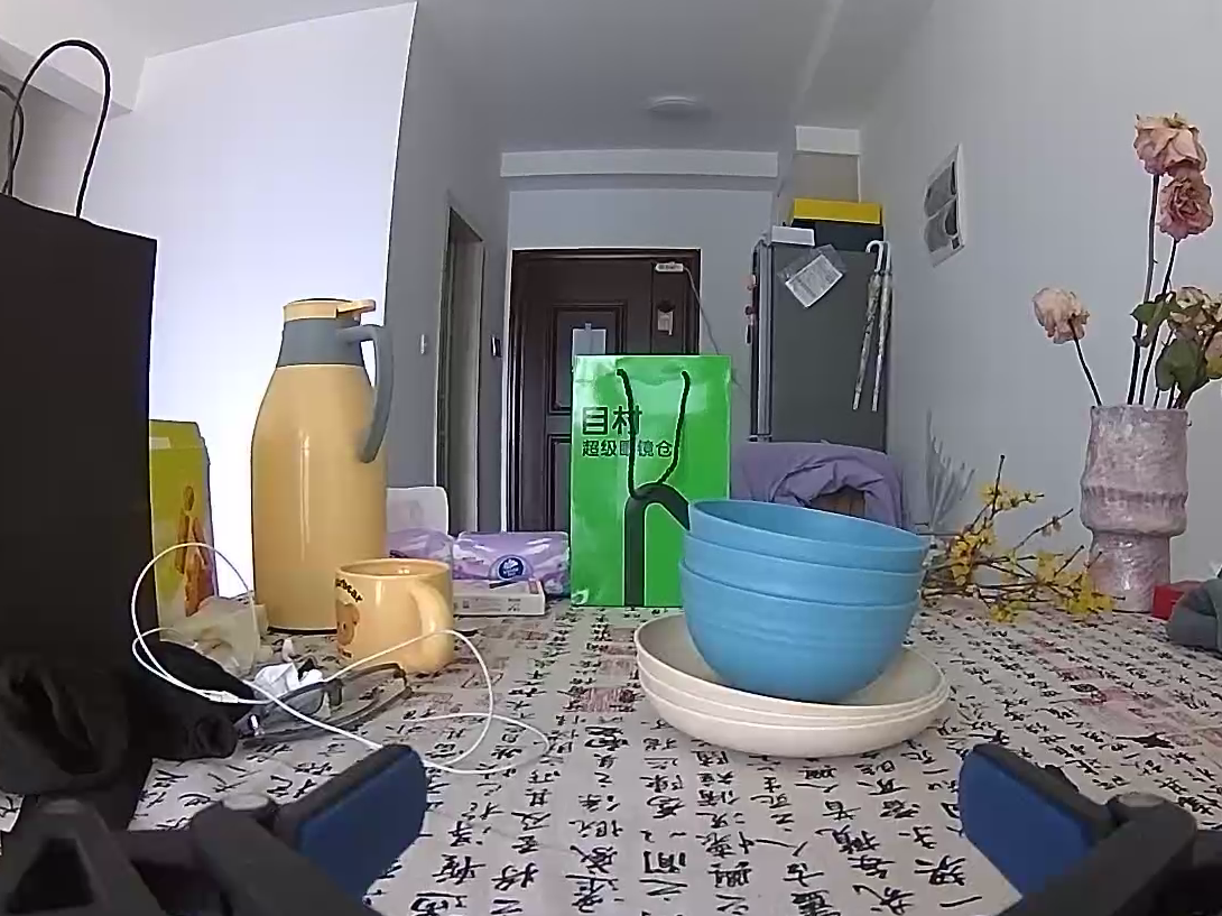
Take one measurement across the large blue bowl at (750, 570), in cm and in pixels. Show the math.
Actual span: about 13.2 cm
Edges: (683, 557), (918, 593)
Apparent span = sqrt((918 - 683)^2 + (593 - 557)^2) = 238 px
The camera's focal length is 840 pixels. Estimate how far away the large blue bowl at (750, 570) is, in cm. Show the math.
Depth = focal length * actual span / apparent span = 840 * 13.2 / 238 = 46.6 cm
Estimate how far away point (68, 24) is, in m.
2.050
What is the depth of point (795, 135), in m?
3.898
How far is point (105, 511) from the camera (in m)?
0.437
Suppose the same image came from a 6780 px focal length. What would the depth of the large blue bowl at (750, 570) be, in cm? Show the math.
Depth = focal length * actual span / apparent span = 6780 * 13.2 / 238 = 376.0 cm
